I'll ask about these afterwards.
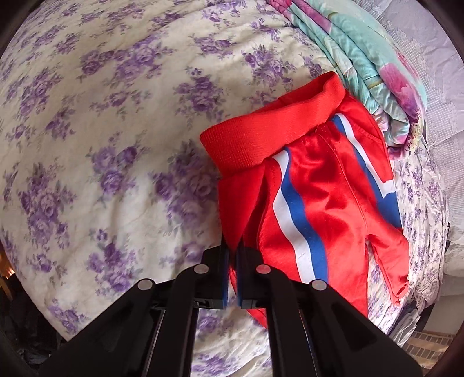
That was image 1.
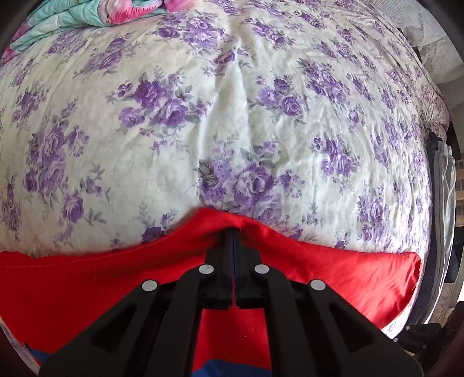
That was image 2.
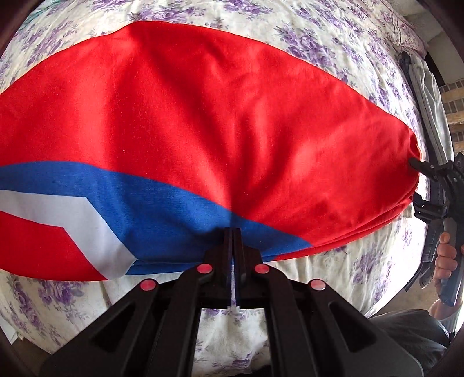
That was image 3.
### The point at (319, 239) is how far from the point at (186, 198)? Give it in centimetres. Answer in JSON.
{"estimate_cm": 10.5}

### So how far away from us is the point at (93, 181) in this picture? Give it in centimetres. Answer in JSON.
{"estimate_cm": 9.0}

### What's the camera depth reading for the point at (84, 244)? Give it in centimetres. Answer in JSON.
{"estimate_cm": 8.1}

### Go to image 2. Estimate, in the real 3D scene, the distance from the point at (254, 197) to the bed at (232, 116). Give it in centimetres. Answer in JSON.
{"estimate_cm": 6.0}

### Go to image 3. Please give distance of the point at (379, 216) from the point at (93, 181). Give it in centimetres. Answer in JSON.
{"estimate_cm": 25.2}

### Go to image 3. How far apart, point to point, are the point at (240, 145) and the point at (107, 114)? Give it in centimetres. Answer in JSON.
{"estimate_cm": 9.6}

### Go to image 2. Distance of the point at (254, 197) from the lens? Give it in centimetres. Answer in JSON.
{"estimate_cm": 12.0}

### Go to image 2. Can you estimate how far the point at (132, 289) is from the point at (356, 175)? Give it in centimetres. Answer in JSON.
{"estimate_cm": 21.7}

